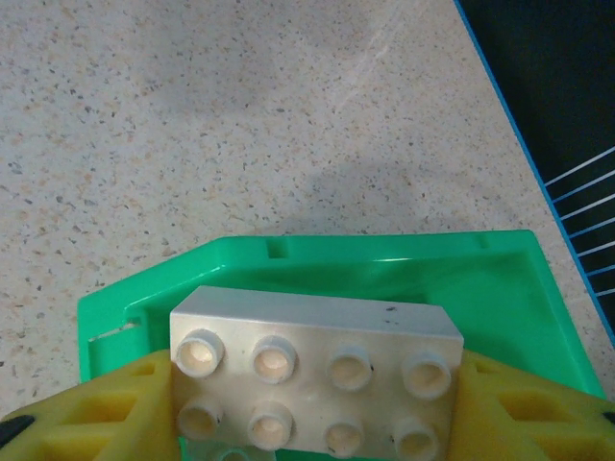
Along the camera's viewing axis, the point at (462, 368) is 8.0 cm out.
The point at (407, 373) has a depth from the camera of 7.7 cm.
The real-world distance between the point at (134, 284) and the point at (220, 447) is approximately 5.8 cm.
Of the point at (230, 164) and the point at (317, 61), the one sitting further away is the point at (317, 61).
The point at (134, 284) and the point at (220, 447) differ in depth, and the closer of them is the point at (220, 447).
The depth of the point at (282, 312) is 8.5 cm.
